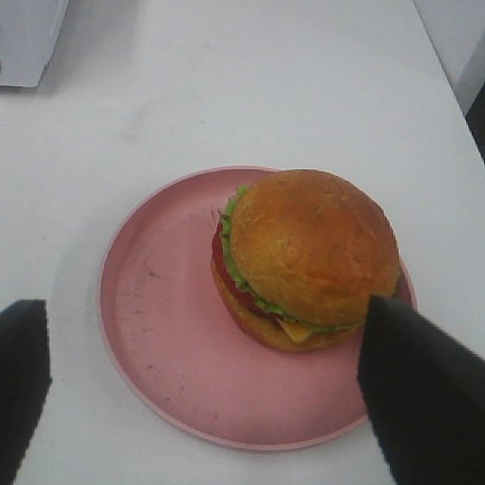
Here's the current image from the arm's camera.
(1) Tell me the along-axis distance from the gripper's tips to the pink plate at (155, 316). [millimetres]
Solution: About 228 millimetres.
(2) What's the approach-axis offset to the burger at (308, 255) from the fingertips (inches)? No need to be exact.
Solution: About 7 inches.
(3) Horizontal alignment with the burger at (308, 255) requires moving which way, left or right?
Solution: Right.
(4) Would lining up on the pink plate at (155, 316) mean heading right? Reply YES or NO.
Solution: NO.
